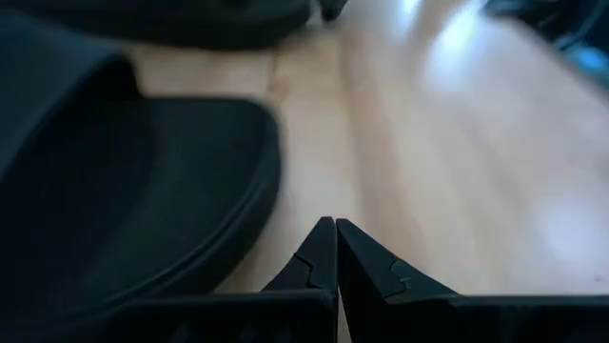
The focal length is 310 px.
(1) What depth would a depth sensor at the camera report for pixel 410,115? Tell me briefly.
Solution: 0.189 m, roughly.
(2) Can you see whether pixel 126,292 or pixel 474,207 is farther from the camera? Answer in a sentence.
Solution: Pixel 474,207, it's more distant.
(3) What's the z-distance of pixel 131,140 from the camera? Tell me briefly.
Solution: Maybe 0.135 m.
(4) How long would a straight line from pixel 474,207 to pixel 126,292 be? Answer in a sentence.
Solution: I'd say 0.141 m.
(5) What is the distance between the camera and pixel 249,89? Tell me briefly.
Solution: Looks like 0.193 m.
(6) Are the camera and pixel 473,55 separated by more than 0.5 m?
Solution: Nope
